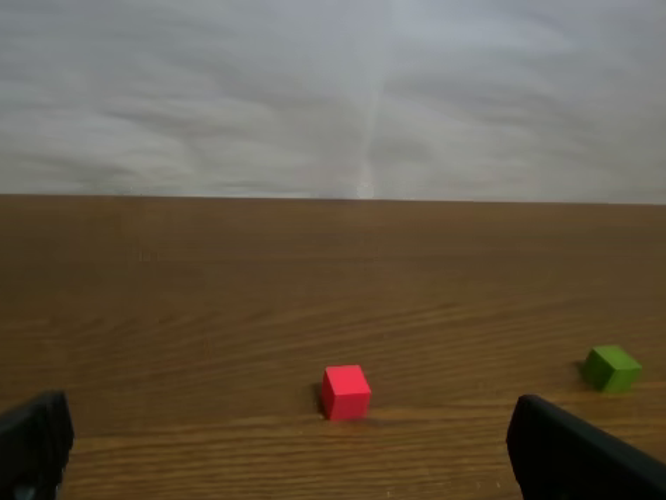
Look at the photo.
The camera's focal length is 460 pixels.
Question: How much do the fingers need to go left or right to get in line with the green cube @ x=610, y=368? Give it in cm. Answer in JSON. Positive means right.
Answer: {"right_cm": 25.3}

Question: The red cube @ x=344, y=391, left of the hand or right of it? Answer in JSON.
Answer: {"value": "right"}

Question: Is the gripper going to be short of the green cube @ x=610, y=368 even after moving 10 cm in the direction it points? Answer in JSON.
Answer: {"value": true}

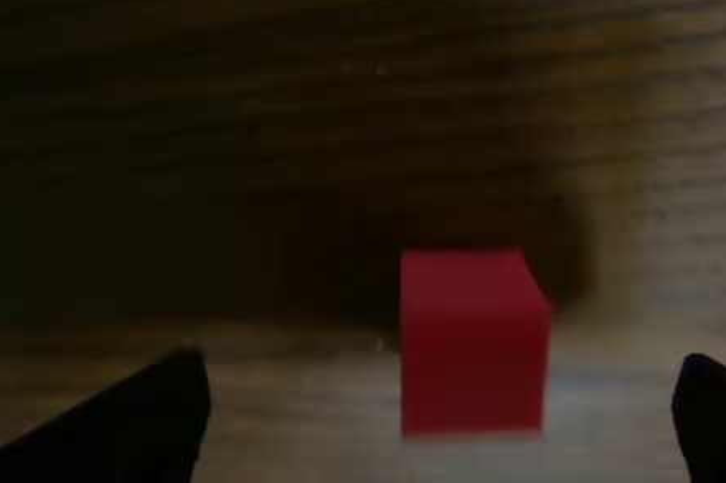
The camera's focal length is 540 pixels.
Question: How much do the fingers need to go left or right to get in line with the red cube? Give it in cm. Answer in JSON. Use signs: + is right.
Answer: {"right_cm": 0.6}

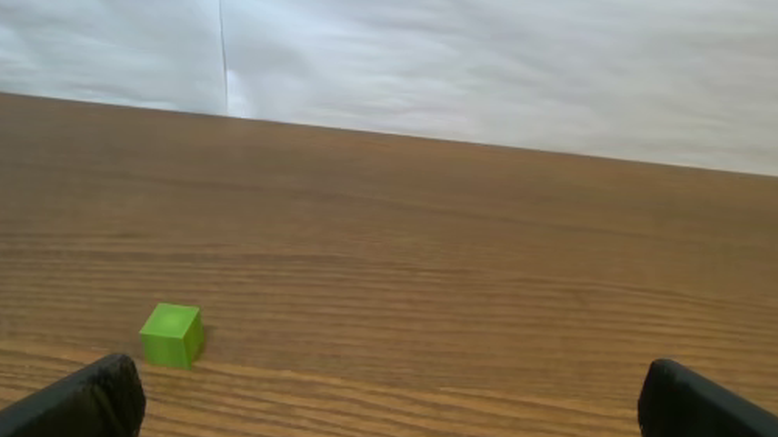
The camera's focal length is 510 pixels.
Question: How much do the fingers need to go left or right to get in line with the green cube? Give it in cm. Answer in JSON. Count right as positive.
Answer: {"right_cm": -13.5}

